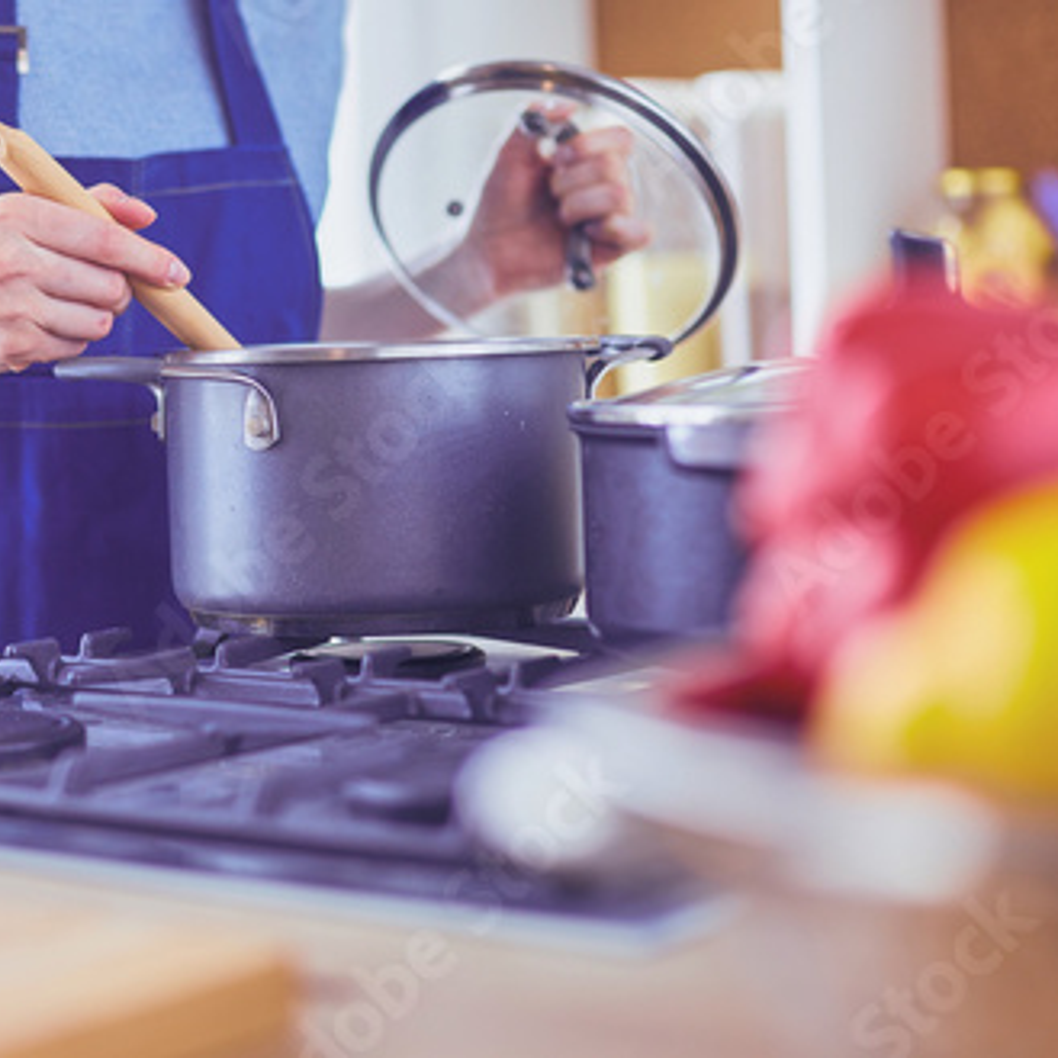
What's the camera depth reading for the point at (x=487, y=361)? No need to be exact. roughly 5 feet
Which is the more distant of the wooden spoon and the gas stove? the wooden spoon
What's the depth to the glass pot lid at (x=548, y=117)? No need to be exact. roughly 6 feet
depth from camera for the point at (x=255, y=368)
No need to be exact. roughly 5 feet
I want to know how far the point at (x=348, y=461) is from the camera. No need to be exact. roughly 5 feet
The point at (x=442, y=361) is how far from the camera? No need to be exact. roughly 5 feet
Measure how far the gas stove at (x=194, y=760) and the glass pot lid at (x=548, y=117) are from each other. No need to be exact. roughly 2 feet
